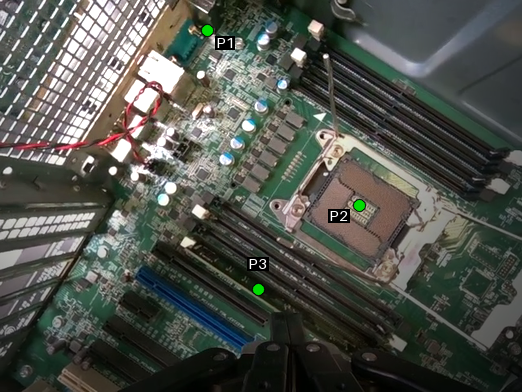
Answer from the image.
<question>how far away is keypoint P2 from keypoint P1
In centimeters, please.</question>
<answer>Roughly 15.7 centimeters</answer>
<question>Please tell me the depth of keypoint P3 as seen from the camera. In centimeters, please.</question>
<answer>Roughly 20.9 centimeters</answer>
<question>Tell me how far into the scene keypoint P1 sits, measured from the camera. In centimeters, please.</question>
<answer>Roughly 21.7 centimeters</answer>
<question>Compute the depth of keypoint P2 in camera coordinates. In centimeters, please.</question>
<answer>Roughly 21.5 centimeters</answer>
